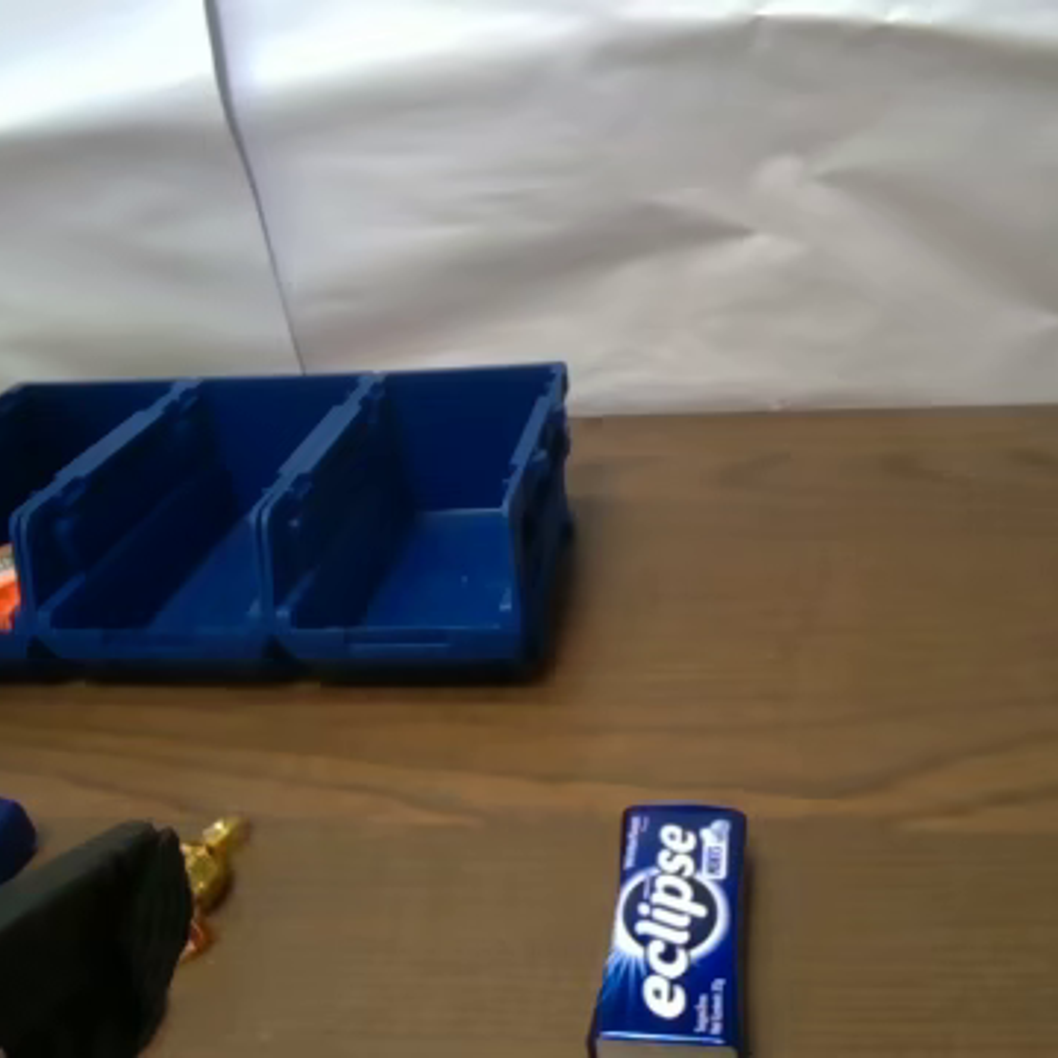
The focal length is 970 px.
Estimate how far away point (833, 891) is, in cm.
29.4
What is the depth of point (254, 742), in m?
0.37
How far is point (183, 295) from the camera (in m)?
0.57
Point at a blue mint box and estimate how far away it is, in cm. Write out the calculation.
Position in the image: (671, 994)
Edge pixels: (612, 931), (745, 931)
Apparent span = 745 − 612 = 133 px
True span ≈ 3.4 cm
Depth = focal length × true span / apparent span = 970 × 3.4 / 133 = 24.8 cm
